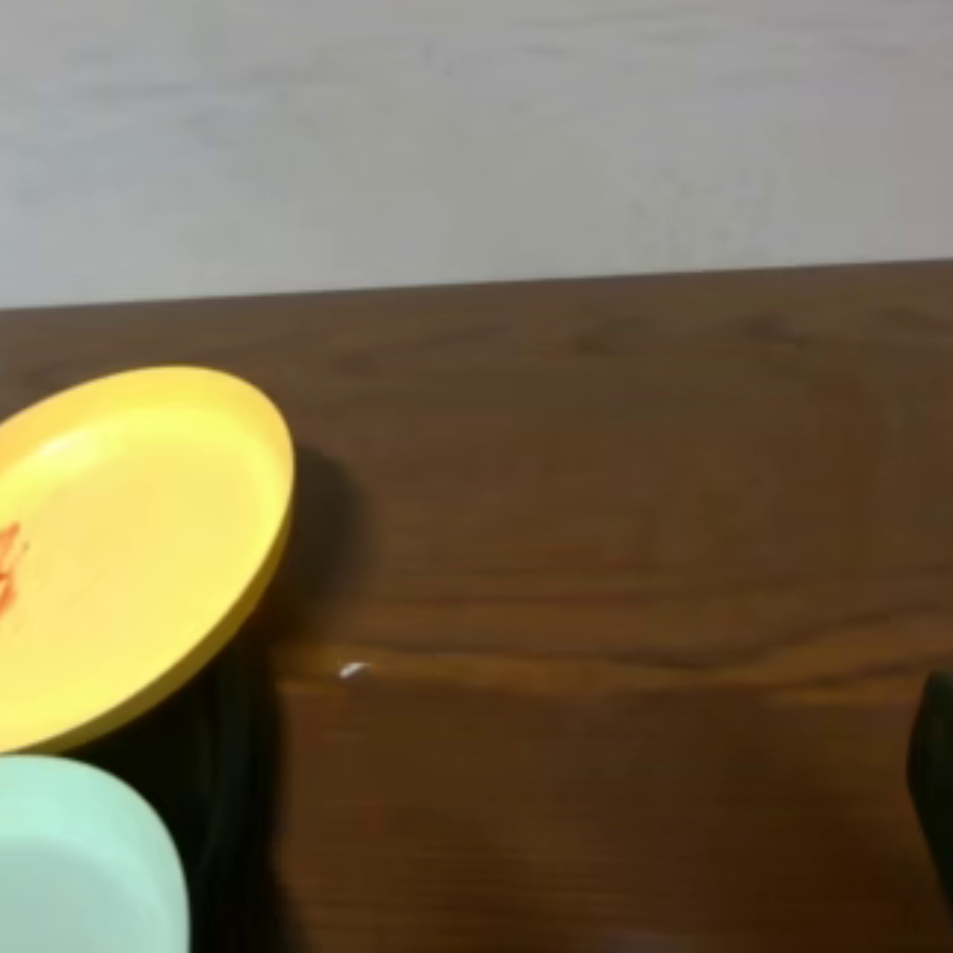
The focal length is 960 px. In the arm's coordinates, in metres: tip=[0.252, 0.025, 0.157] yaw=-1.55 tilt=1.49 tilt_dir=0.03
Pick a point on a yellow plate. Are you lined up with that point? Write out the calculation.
Yellow plate: pixel (75, 551)
Where the gripper would land if lowered straight down: below the picture
Error right in the picture ≈ -0.150 m
Error up in the picture ≈ 0.237 m
Picture right, in the arm's axes = (cos(yaw), sin(yaw)) = (cos(-1.55), sin(-1.55)) = (0.021, -1.000)
Picture up, in the arm's axes = (-sin(yaw), cos(yaw)) = (1.000, 0.021)
Move = error right × picture right + error up × picture up = -0.150 × (0.021, -1.000) + 0.237 × (1.000, 0.021) = (0.234, 0.155) m
Goal = tip + move = (0.252, 0.025) + (0.234, 0.155) = (0.486, 0.180) m
Length of the move = √(0.234² + 0.155²) = 0.281 m
Lined up (within 0.02 m)? 0.281 ≥ 0.02, so no
